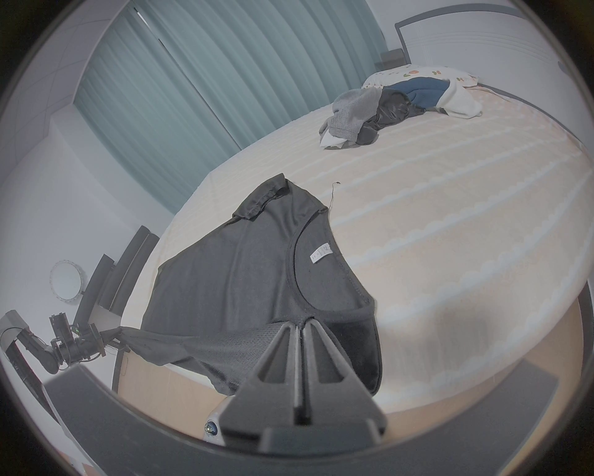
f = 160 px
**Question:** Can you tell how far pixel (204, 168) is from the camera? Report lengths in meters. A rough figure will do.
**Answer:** 1.63

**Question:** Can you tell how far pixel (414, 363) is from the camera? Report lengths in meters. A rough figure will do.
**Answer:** 0.10

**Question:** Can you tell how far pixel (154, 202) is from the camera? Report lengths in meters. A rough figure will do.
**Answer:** 1.89

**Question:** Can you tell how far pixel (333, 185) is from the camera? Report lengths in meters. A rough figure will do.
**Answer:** 0.30

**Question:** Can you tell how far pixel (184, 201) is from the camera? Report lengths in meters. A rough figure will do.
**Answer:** 2.00

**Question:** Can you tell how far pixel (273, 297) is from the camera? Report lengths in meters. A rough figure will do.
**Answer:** 0.20

